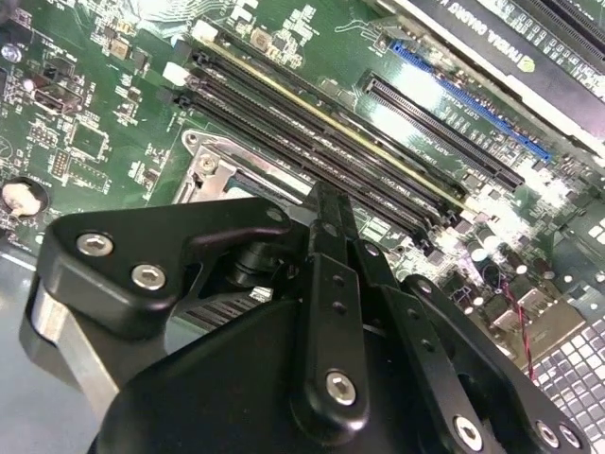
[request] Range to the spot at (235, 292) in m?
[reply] 0.107m.
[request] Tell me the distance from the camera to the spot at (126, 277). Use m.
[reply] 0.068m.
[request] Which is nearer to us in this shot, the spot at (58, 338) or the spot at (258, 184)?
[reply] The spot at (58, 338).
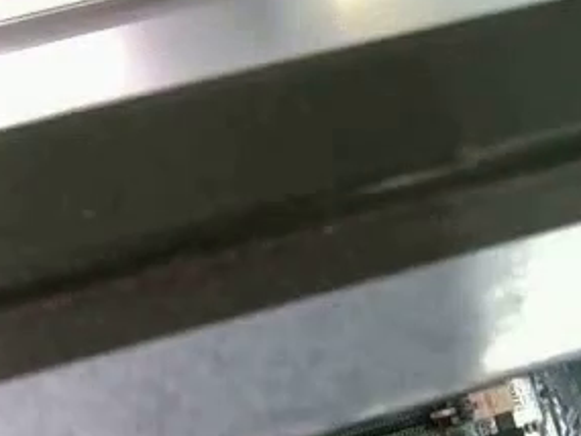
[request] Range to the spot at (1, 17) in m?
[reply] 0.232m.
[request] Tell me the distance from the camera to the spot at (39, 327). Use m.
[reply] 0.038m.
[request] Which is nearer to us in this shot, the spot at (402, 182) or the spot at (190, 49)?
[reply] The spot at (402, 182).
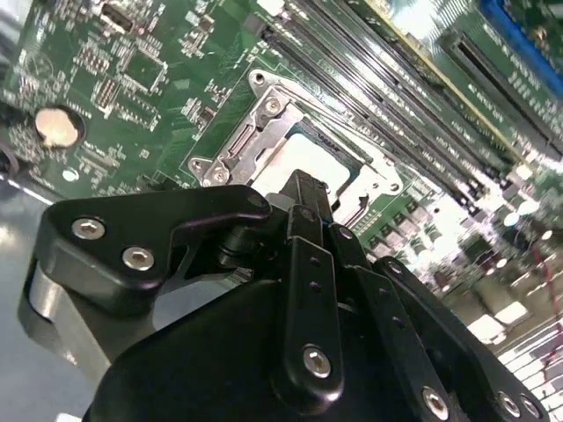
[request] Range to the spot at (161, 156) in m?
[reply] 0.187m.
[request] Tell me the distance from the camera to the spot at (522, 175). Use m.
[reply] 0.174m.
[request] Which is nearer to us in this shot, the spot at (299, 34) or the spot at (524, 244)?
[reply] The spot at (299, 34).
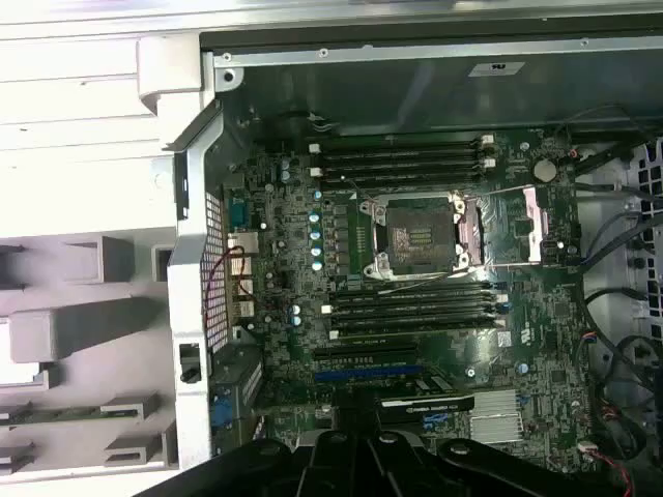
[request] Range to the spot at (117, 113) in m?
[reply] 0.376m.
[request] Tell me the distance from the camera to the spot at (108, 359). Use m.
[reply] 0.361m.
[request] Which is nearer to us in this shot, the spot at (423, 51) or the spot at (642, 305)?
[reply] The spot at (423, 51).
